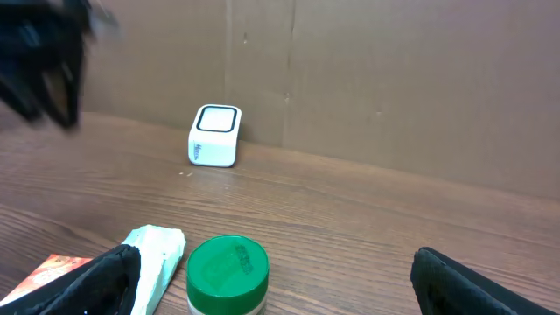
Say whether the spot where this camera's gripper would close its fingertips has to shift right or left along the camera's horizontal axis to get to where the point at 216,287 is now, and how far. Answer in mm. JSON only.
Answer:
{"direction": "left", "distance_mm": 44}

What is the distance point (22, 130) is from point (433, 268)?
2.686 feet

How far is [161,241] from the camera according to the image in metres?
0.311

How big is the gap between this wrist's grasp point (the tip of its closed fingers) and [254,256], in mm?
149

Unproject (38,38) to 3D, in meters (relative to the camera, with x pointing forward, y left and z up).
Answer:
(0.213, 0.181, 0.089)

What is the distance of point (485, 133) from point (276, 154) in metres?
0.399

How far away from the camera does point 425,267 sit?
8.6 centimetres

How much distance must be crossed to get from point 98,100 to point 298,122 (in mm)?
565

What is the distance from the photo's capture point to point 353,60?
1.762 ft

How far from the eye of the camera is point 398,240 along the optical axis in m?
0.393

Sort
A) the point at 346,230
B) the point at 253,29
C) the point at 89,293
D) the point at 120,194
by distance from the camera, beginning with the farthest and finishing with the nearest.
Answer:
the point at 253,29
the point at 120,194
the point at 346,230
the point at 89,293

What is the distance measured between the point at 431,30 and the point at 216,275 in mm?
510

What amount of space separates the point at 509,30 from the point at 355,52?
0.239 meters

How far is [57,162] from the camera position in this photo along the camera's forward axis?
0.511 meters

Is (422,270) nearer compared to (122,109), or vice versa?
(422,270)

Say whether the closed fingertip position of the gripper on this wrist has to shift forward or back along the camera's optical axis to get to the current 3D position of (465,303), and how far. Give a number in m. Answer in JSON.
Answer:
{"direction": "back", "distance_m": 0.026}

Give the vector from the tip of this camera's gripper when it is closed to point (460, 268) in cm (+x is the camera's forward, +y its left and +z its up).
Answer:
(-2.0, -4.9, 0.5)

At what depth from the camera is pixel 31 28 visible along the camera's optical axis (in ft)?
0.702

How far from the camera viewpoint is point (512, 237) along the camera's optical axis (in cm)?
42.1

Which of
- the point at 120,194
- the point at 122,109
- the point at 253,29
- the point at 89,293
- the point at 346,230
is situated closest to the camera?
the point at 89,293

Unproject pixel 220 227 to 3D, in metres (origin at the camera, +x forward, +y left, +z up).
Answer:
(0.388, 0.077, -0.098)

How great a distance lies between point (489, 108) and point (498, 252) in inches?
10.07

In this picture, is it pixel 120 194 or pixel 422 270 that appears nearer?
pixel 422 270

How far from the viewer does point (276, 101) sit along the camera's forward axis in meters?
0.615

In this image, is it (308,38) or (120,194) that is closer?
(120,194)

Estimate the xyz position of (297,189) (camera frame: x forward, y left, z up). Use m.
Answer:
(0.496, -0.036, -0.058)

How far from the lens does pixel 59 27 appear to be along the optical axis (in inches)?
8.94
